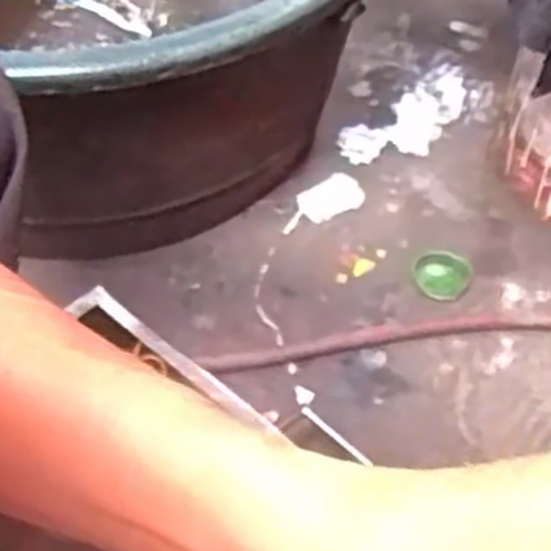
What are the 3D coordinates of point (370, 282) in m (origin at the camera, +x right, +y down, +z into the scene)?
(0.078, 0.006, 0.801)

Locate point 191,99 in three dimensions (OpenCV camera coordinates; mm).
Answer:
(-60, -125, 661)

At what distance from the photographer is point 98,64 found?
1.889ft

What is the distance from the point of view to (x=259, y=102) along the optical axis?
0.714 m

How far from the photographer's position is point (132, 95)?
0.656m

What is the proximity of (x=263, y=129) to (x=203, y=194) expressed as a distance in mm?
74

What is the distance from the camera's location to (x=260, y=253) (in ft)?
2.657

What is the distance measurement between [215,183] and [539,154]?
0.266m

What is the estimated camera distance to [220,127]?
710mm

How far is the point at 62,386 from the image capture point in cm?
27.9

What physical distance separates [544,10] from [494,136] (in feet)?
1.021

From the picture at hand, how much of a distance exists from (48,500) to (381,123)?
0.682 m

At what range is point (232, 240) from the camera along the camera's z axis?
817mm

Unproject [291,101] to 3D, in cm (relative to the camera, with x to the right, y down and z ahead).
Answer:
(1.2, -13.8, 74.5)

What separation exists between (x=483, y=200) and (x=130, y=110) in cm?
34.3

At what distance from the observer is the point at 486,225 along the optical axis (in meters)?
0.837

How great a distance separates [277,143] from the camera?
78.7cm

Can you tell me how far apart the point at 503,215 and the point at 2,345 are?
62.0cm
